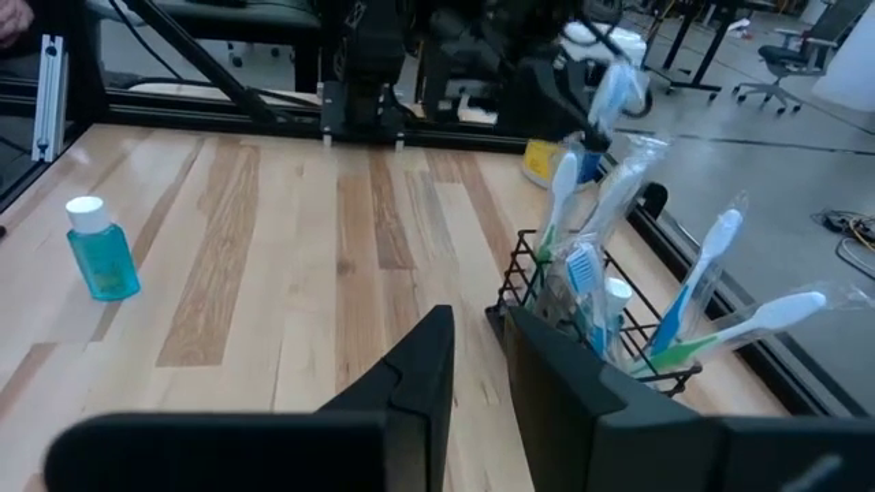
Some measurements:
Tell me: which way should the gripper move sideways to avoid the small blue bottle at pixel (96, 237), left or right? Right.
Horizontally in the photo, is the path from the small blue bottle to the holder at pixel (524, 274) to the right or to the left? Right.
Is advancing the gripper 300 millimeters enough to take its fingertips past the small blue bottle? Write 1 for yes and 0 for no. 1
